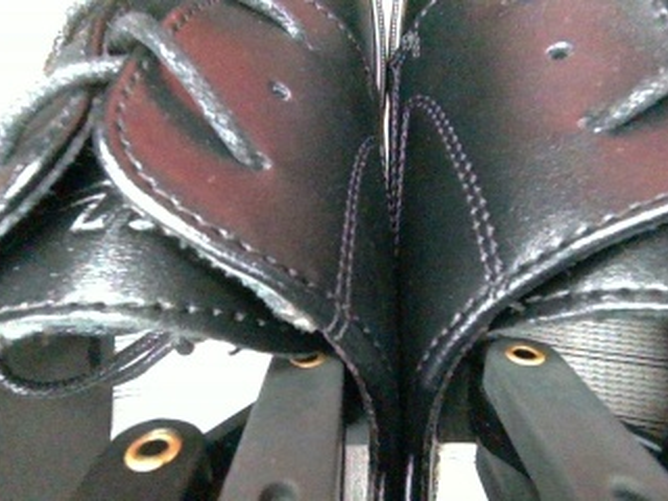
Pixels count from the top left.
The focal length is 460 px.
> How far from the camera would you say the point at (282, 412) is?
0.061m.
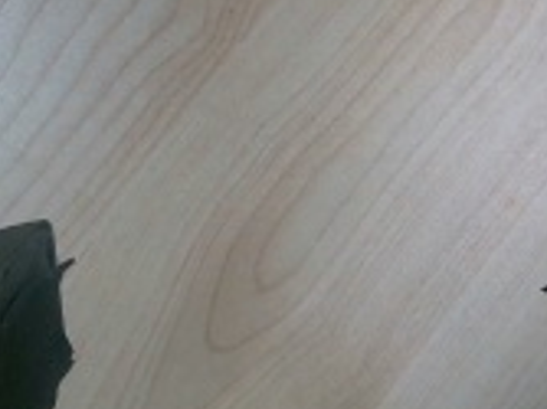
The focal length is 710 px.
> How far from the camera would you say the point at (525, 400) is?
0.201m.
